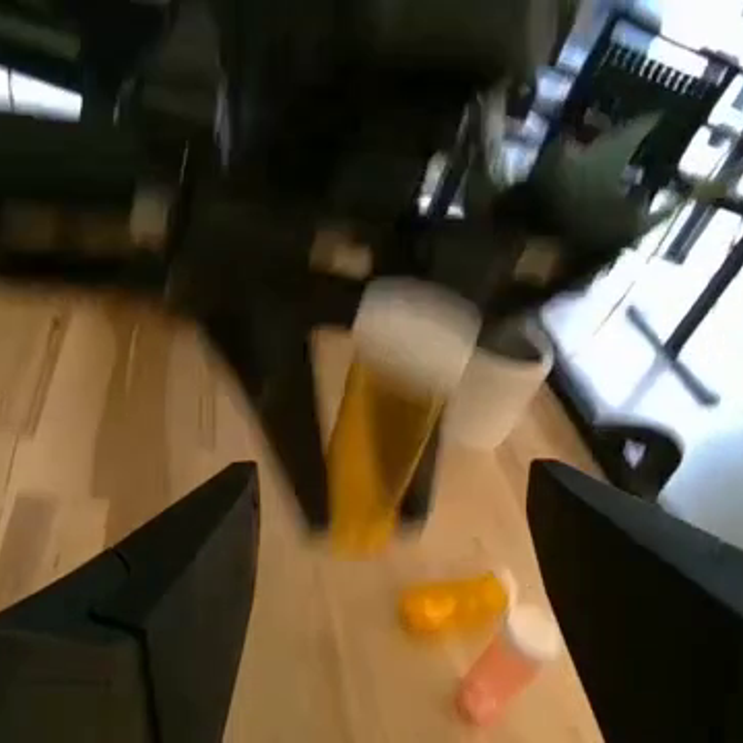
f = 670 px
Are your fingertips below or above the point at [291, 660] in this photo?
above

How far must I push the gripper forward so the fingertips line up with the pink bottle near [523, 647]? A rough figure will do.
approx. 0.13m

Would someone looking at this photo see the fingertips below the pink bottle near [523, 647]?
no

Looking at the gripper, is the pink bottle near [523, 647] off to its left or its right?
right

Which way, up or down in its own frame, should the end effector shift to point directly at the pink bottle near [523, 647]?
down

